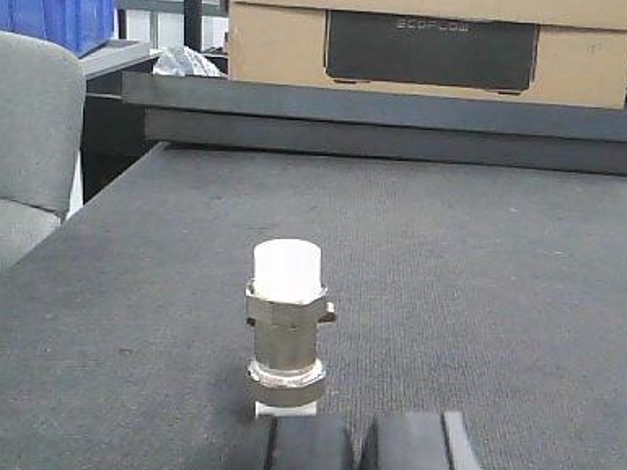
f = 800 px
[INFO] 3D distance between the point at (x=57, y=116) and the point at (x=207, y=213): 47.0 centimetres.
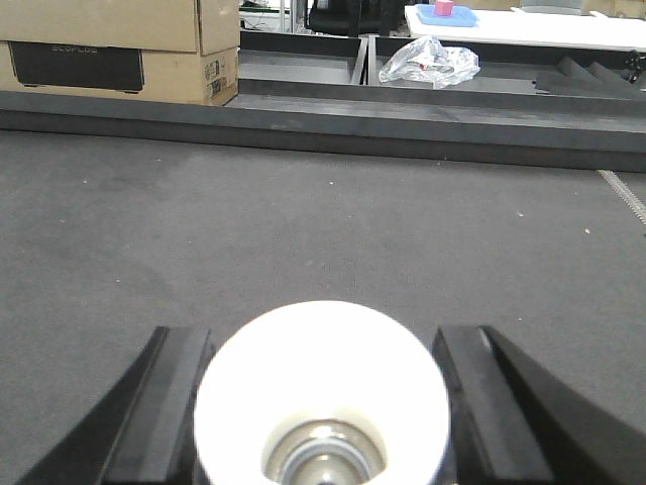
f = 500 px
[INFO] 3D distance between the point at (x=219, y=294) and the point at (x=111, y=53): 55.9 centimetres.
